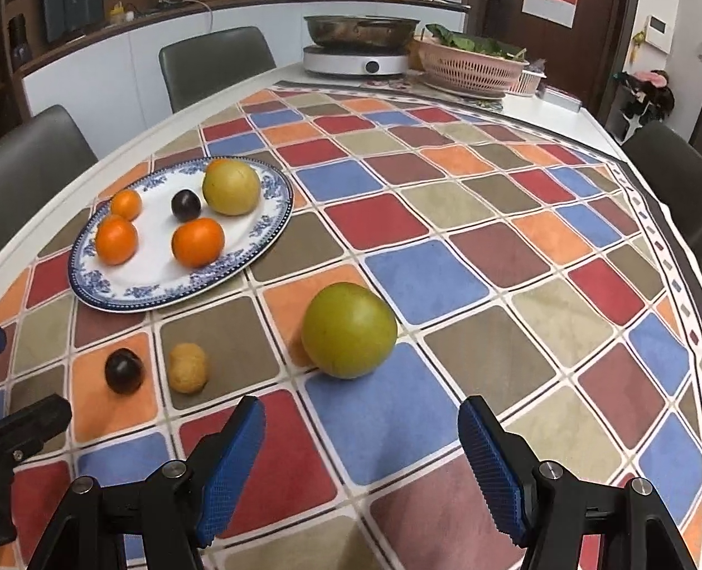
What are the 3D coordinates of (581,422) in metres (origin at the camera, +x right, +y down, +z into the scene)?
(0.140, 0.081, 0.162)

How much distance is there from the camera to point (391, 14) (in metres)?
1.39

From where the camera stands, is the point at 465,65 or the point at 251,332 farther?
the point at 465,65

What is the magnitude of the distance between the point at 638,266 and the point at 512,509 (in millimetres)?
343

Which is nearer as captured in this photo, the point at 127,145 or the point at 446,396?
the point at 446,396

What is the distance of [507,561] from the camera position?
11.2cm

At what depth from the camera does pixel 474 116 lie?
51.3cm

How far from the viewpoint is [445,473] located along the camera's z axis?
0.15m

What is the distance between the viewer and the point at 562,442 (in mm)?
154

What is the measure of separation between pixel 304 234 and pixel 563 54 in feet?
7.61

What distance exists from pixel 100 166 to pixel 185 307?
0.38 metres

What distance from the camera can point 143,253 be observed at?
0.834 feet

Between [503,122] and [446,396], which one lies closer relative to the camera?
[446,396]

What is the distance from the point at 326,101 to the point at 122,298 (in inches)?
18.46

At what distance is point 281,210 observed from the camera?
0.891 feet

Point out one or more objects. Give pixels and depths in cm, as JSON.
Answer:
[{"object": "blue-and-white plate", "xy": [134, 292], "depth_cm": 21.4}, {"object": "dark plum", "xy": [185, 205], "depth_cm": 26.9}, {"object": "green-yellow round fruit", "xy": [230, 185], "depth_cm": 25.7}, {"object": "large green fruit", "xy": [348, 330], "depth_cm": 15.8}, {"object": "steel pot", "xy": [357, 44], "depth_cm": 60.2}, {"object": "small brown fruit", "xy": [187, 368], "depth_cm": 16.2}]

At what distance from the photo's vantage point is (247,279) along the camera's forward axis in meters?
0.24

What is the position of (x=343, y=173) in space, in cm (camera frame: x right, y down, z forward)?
(-0.8, -11.5, 34.1)
